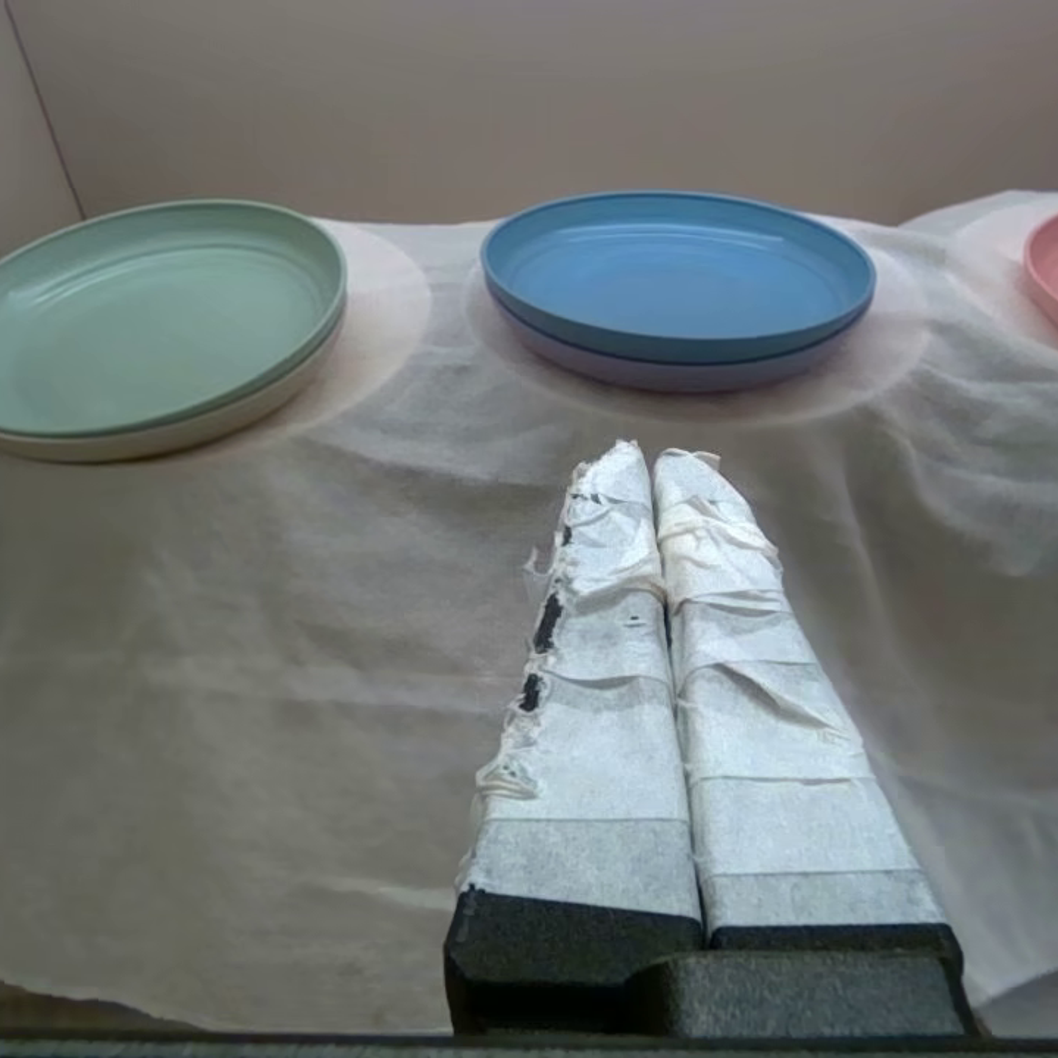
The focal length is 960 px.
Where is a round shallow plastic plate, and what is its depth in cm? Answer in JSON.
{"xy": [663, 276], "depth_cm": 49.3}
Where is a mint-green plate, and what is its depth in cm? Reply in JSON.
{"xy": [147, 313], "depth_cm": 46.7}
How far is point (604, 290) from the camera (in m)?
0.481
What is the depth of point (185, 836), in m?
0.424
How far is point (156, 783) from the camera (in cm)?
42.2
